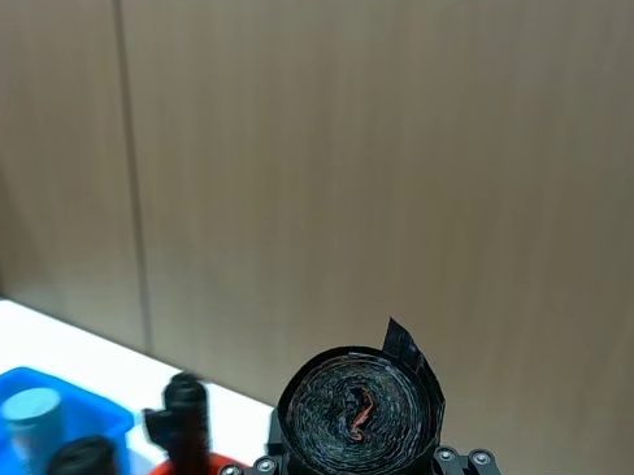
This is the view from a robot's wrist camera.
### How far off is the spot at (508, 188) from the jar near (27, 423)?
47.9 centimetres

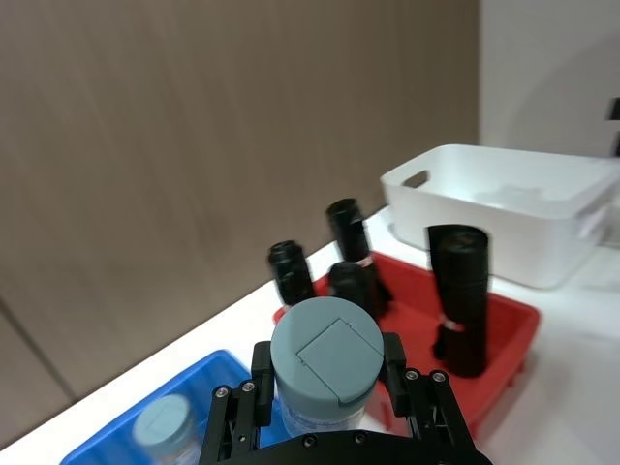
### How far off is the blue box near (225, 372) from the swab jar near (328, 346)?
29.2 centimetres

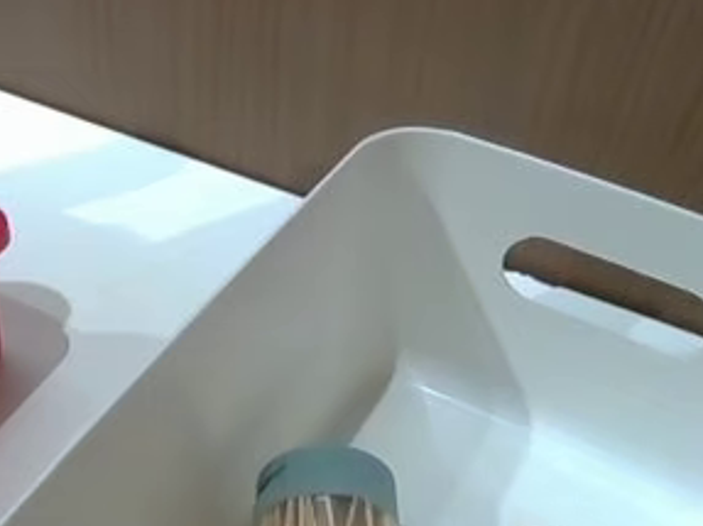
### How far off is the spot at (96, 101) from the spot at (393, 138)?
24.5 centimetres

